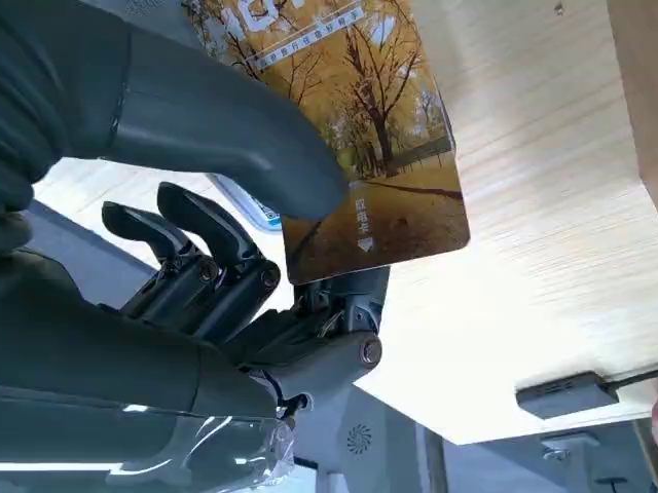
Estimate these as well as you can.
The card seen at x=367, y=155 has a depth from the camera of 12 centimetres.
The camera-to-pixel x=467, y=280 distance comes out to 27 centimetres.
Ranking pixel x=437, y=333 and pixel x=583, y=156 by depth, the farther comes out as pixel x=437, y=333.
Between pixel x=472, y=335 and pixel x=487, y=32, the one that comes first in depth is pixel x=487, y=32.
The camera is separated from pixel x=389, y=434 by 134 centimetres.
